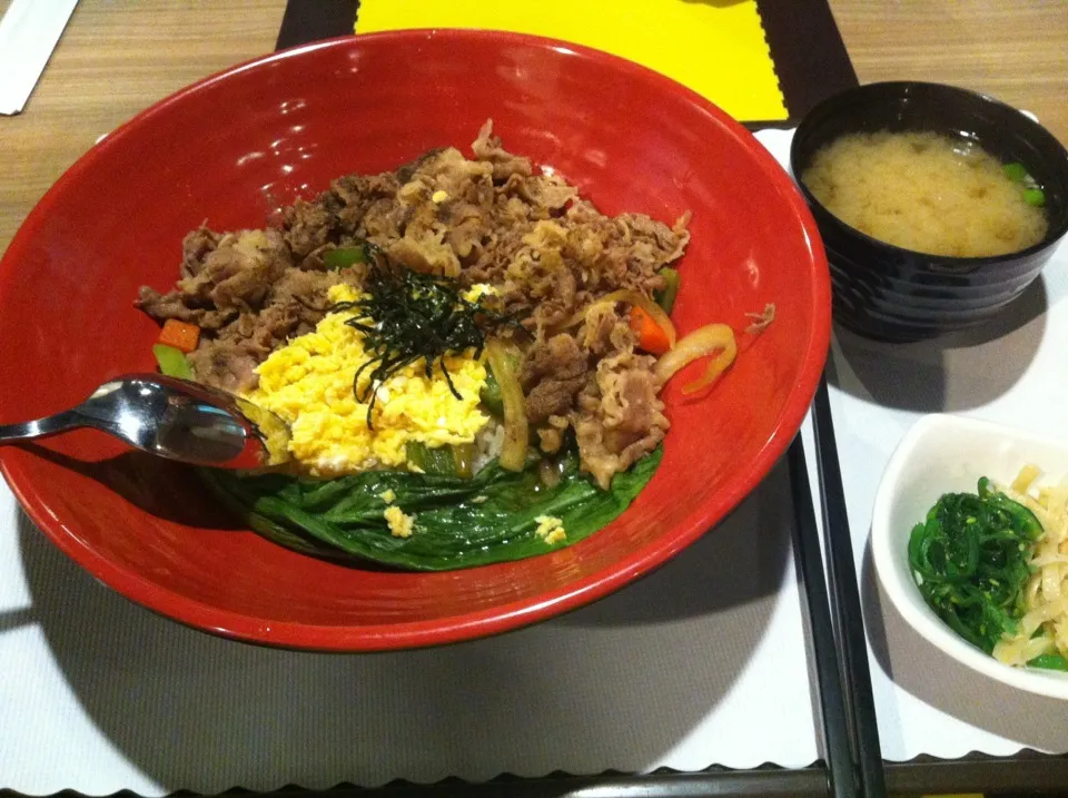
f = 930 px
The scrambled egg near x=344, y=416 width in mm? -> 66 mm
